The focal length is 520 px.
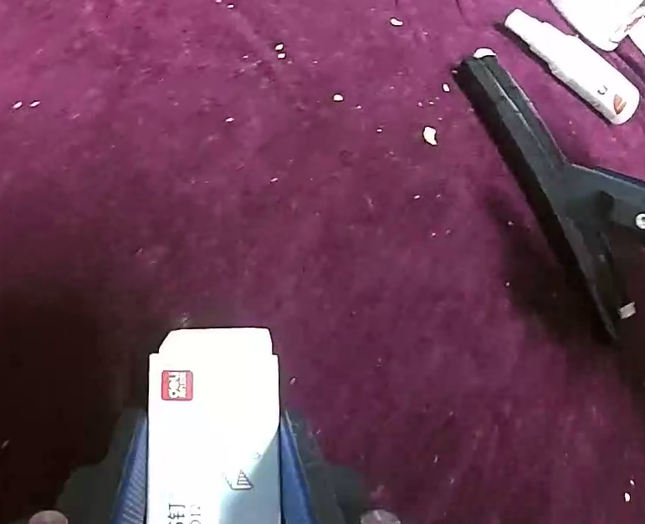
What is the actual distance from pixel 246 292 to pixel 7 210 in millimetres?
75

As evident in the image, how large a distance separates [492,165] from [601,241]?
0.202 ft

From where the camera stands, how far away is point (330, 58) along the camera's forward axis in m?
0.210

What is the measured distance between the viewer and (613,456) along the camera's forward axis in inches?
7.09

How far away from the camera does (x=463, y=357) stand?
0.168 metres

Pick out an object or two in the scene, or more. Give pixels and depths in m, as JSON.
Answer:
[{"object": "markers", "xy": [534, 174], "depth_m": 0.217}, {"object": "white staple box", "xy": [214, 450], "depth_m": 0.106}]

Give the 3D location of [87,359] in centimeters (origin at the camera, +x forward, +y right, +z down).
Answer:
(12.1, -6.0, 2.5)

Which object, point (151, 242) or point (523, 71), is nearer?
point (151, 242)

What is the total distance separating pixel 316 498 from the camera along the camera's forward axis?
3.35 inches

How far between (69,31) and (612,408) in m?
0.268

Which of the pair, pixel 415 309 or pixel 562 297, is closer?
pixel 415 309

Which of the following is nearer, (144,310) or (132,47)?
(144,310)

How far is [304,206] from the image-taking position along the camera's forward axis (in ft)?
0.554

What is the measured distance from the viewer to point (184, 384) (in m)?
0.113

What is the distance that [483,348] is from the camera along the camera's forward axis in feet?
0.568

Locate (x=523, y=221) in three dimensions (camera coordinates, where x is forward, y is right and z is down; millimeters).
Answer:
(212, 88, -18)

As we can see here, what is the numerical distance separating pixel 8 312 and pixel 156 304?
41 millimetres

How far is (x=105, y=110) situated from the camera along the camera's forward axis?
0.512 feet
